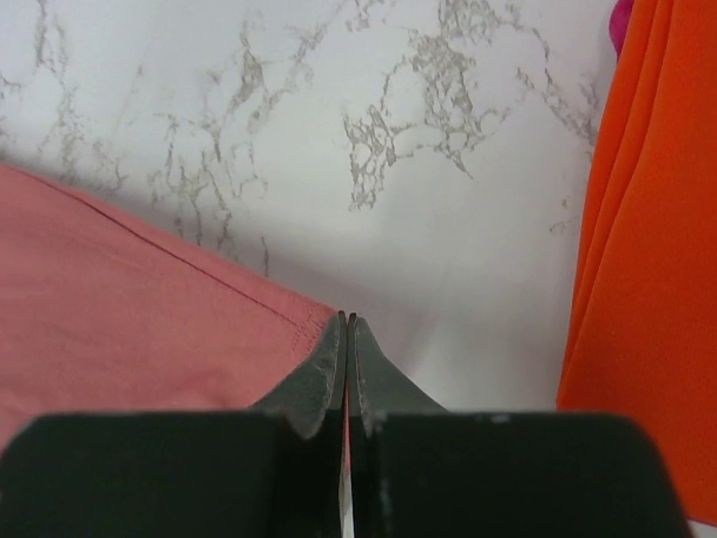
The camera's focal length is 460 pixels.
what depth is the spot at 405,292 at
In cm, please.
approx. 20.5 cm
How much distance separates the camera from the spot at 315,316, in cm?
approx. 20.1 cm
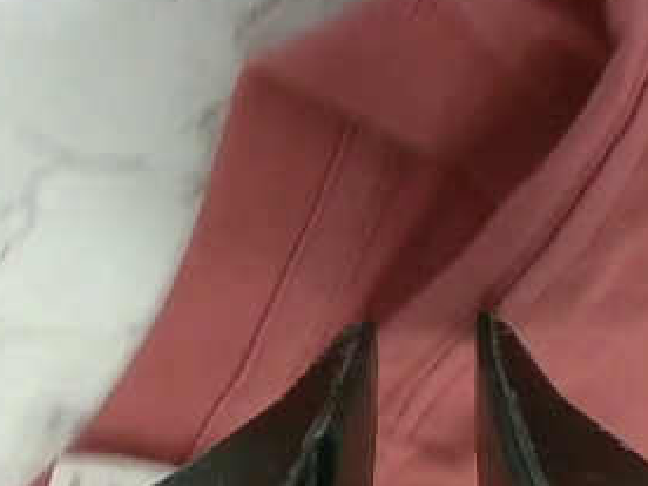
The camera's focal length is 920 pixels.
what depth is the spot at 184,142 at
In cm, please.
approx. 14.9 cm
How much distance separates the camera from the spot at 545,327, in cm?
approx. 16.0 cm
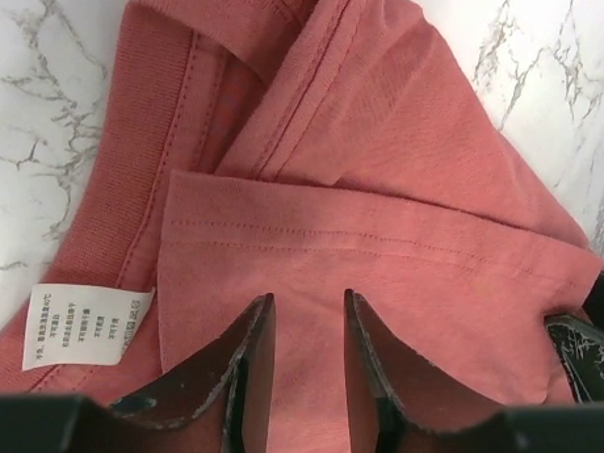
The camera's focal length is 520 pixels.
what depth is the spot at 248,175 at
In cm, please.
approx. 15.0 cm
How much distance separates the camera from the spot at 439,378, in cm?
approx. 8.8 cm
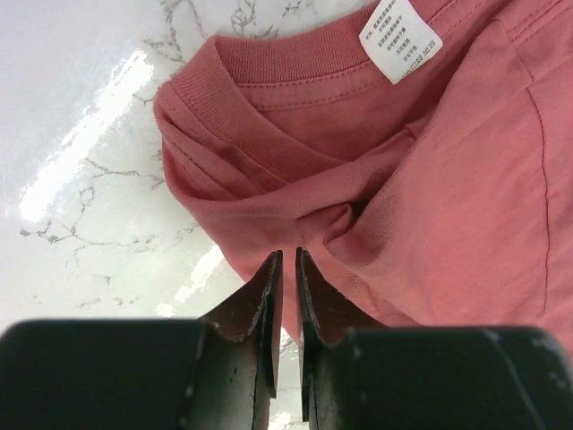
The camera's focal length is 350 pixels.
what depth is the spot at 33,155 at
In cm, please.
approx. 13.0 cm
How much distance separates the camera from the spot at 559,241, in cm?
approx. 21.3 cm
